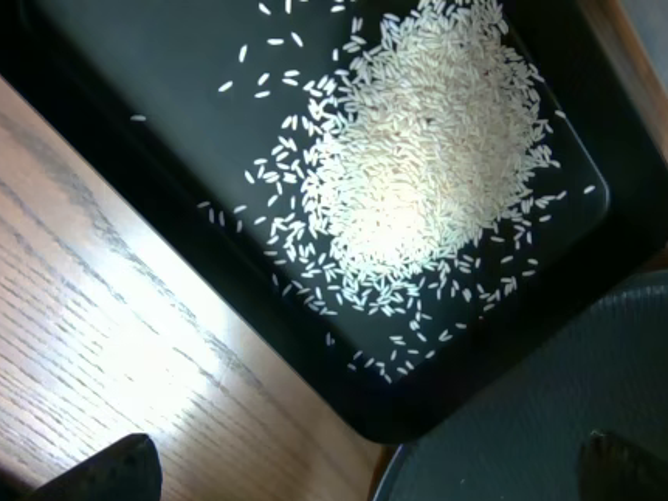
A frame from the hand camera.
Tell me how far into the scene the black tray @ (104, 61) sits, measured from the camera. Give it in mm. Answer in JSON.

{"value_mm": 215}

Q: in the gripper's own frame, how should the end effector translate to align with the black tray @ (104, 61), in mm? Answer in JSON. Positive means right and up.

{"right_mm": -116, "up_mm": 62}

